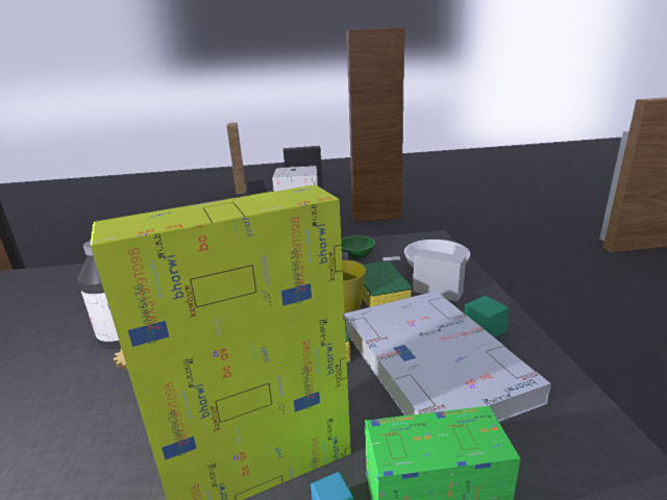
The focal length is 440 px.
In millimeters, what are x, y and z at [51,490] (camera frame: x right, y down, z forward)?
(-290, 247, 449)

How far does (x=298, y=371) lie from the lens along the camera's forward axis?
399 millimetres

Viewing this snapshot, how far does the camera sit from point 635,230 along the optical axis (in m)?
2.445

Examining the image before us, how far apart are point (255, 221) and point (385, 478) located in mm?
236

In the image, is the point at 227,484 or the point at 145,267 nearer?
the point at 145,267

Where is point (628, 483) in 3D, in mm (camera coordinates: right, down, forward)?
(287, 227, 424)

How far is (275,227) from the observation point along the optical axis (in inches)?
13.34

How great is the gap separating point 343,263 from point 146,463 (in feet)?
1.299

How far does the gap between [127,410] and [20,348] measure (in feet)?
0.891

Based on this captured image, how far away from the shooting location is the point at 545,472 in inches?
17.31

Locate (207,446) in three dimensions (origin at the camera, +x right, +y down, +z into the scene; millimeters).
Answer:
(-111, 174, 386)

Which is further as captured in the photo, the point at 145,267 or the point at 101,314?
the point at 101,314

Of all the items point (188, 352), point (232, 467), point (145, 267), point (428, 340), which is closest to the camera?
point (145, 267)

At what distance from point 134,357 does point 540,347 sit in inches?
21.06

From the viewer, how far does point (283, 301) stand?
1.201 feet

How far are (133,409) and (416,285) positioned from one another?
477mm

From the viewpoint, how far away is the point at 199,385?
361mm

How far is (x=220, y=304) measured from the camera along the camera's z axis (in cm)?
34.2

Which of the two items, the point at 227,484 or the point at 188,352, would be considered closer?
the point at 188,352

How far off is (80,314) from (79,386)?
21.5cm

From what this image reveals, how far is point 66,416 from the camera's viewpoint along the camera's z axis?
543 millimetres

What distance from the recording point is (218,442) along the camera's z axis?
0.390 meters

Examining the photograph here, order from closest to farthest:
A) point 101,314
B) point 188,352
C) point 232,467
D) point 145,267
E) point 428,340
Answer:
1. point 145,267
2. point 188,352
3. point 232,467
4. point 428,340
5. point 101,314
